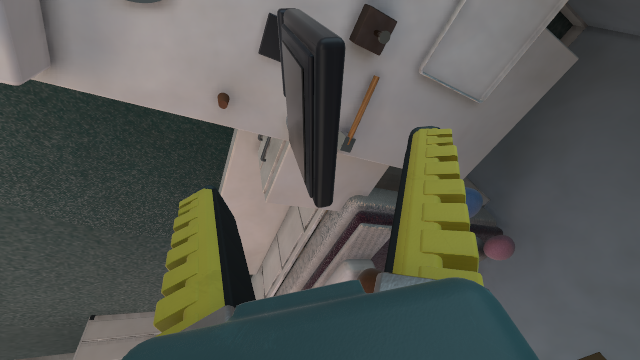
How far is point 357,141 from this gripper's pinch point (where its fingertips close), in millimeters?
924

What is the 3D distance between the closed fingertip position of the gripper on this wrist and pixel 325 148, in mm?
188

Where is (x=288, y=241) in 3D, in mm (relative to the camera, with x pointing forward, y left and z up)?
(1956, 250, -488)

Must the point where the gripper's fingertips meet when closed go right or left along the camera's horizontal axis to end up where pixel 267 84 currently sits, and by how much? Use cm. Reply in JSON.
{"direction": "left", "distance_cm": 16.5}

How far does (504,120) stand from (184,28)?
4.432ft

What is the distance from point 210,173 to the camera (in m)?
1.880

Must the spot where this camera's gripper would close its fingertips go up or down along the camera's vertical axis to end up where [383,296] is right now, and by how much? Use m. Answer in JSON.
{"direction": "down", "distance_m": 0.023}

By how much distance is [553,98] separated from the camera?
73.62 inches

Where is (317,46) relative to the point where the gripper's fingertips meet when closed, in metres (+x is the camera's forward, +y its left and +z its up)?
(0.106, -0.001, 0.133)

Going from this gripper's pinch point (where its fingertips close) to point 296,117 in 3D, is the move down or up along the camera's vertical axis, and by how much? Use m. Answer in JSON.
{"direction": "up", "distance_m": 0.092}

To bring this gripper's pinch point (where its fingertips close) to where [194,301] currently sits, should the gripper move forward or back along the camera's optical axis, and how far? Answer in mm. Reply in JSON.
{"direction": "back", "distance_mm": 69}

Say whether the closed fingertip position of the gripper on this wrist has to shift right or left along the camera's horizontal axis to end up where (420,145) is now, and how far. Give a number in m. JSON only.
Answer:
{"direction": "right", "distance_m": 0.048}

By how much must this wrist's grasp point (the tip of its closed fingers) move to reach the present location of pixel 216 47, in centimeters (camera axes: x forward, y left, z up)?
(54.9, 28.6, 37.0)

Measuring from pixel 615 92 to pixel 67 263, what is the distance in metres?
4.293

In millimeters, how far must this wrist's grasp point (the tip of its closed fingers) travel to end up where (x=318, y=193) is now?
239

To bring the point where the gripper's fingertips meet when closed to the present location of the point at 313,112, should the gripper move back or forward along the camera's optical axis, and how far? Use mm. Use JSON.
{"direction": "forward", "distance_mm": 160}

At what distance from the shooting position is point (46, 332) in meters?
2.684

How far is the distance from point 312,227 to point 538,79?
4.434 ft

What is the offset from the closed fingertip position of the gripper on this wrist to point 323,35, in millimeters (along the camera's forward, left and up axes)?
(108, -7, 145)

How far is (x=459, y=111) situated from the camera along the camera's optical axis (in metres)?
1.070
